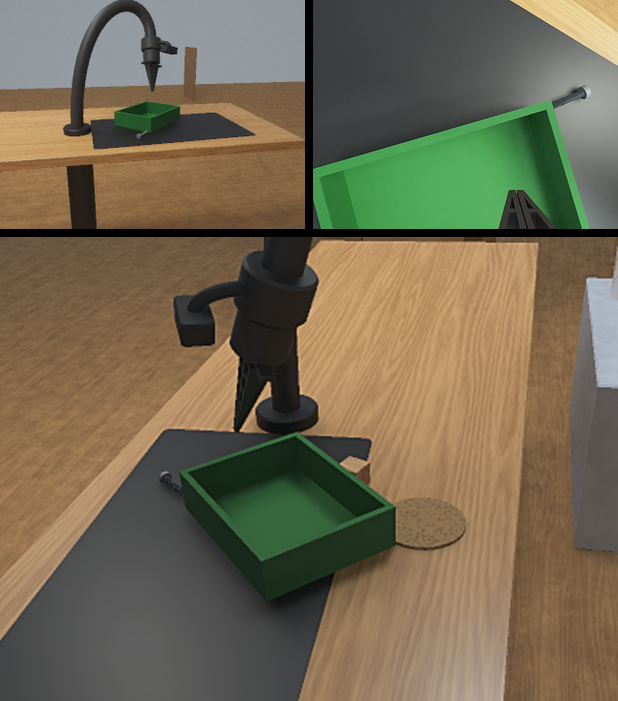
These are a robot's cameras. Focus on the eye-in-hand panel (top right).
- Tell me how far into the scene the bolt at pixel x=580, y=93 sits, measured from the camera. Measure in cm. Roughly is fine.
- Approx. 26 cm
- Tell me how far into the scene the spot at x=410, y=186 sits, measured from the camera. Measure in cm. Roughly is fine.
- Approx. 24 cm
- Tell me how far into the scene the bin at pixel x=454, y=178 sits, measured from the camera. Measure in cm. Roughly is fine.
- Approx. 25 cm
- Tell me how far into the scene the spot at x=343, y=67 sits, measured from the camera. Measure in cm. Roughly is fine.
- Approx. 24 cm
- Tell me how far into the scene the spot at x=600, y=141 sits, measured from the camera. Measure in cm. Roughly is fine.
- Approx. 27 cm
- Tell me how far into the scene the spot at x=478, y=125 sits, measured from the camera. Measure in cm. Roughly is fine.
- Approx. 21 cm
